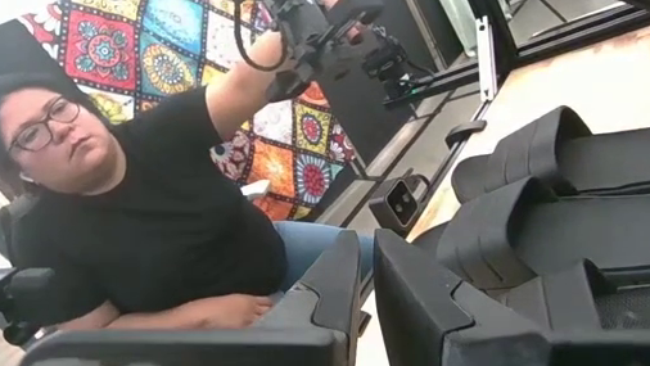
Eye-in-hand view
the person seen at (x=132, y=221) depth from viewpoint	65.4 centimetres
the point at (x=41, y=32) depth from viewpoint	167.1 centimetres
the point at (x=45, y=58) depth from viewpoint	166.3 centimetres
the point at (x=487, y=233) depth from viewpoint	30.1 centimetres
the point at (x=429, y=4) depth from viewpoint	351.7 centimetres
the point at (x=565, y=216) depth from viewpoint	31.3 centimetres
